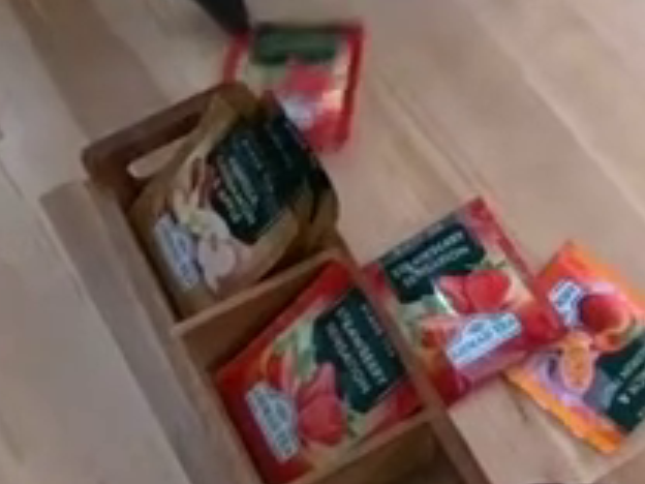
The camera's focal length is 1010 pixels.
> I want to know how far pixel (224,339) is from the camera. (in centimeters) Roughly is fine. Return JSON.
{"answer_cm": 40}
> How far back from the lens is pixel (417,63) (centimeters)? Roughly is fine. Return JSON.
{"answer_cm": 50}
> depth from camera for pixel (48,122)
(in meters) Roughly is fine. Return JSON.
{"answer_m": 0.51}
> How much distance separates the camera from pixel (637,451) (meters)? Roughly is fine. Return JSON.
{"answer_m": 0.38}
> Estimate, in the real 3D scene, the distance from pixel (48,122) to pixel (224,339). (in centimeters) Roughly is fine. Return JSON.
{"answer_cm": 17}
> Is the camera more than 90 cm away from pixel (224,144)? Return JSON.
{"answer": false}
